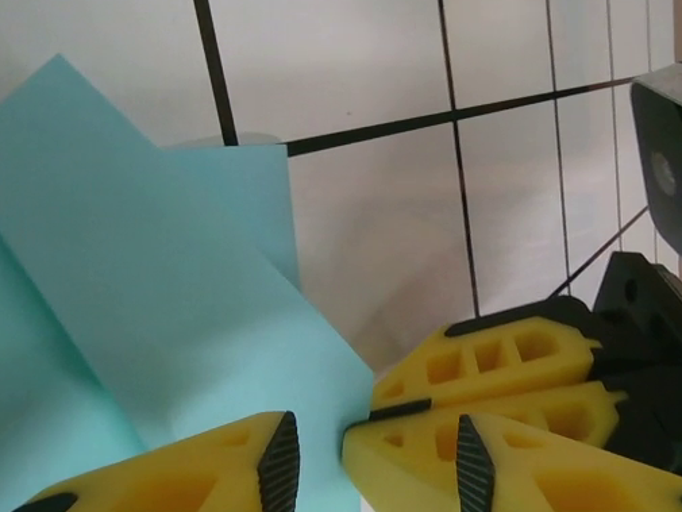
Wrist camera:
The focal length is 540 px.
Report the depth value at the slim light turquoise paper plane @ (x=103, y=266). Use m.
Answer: The depth is 0.10 m.
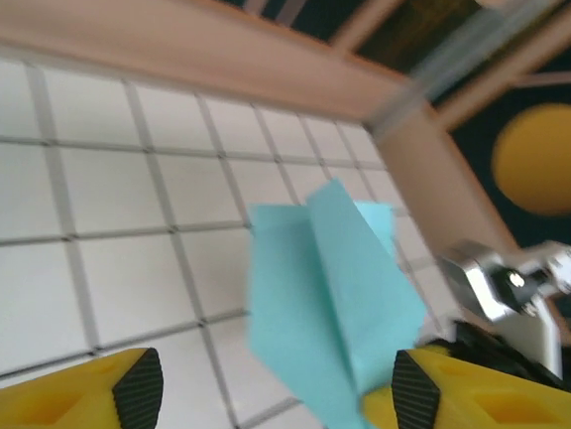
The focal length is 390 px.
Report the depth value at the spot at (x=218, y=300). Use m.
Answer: The depth is 0.39 m.
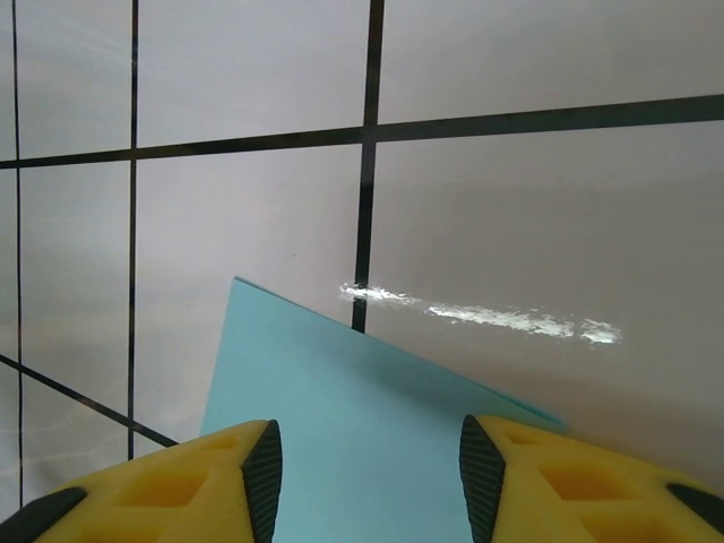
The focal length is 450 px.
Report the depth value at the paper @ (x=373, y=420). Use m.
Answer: The depth is 0.11 m.
